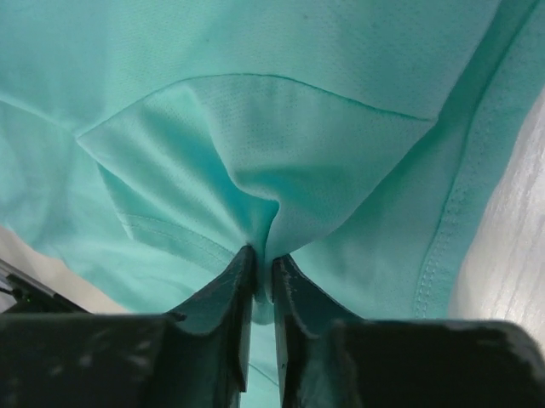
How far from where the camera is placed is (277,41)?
12.3 cm

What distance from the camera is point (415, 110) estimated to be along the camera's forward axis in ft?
0.37

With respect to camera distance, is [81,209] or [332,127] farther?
[81,209]

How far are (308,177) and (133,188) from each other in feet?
0.38

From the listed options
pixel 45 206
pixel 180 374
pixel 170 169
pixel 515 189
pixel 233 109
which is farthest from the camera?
pixel 45 206

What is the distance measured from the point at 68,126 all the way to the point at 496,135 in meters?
0.23

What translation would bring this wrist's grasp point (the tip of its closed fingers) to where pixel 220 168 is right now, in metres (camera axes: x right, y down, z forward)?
(-0.021, -0.038, 0.008)

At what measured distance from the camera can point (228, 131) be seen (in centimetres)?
13.8

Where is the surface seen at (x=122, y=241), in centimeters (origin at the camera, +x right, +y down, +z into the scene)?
(-12.5, 2.9, 27.5)

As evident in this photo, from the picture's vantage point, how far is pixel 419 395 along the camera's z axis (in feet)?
0.10

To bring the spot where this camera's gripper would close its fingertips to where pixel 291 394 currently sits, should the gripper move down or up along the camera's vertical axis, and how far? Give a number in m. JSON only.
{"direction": "down", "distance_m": 0.021}

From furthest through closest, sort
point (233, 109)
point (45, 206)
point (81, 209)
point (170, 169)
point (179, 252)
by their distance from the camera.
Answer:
point (45, 206) → point (81, 209) → point (179, 252) → point (170, 169) → point (233, 109)

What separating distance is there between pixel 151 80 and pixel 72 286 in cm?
39.2

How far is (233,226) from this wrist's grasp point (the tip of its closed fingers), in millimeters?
19

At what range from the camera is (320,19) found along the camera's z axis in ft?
0.36

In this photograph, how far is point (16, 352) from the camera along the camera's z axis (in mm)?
31

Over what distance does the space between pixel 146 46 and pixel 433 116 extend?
0.428 feet

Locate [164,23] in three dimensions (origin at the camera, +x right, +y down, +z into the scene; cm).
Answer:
(-4.8, -8.2, 14.7)

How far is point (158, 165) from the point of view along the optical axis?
0.18 m

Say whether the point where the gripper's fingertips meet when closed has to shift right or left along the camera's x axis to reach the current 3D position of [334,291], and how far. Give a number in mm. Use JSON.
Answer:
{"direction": "right", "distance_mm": 36}

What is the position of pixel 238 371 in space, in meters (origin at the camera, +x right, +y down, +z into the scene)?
(-0.008, 0.040, 0.080)

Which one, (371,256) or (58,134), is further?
(58,134)

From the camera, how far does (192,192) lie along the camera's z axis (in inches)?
6.74

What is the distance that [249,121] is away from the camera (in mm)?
135

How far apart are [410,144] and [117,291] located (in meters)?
0.31

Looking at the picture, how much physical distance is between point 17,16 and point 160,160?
128mm

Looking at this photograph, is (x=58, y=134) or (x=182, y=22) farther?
(x=58, y=134)
